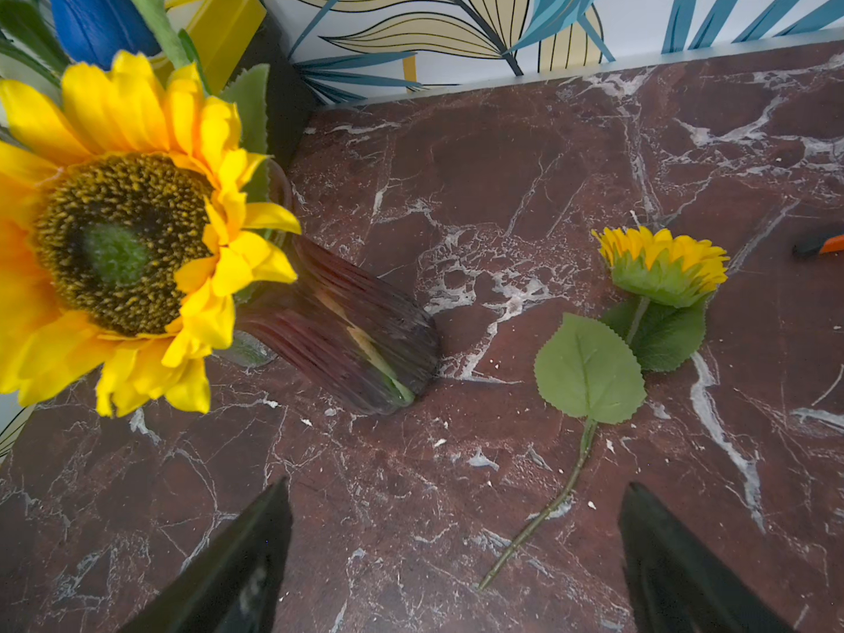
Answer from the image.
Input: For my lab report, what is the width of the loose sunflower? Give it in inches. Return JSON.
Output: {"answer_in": 1.9}
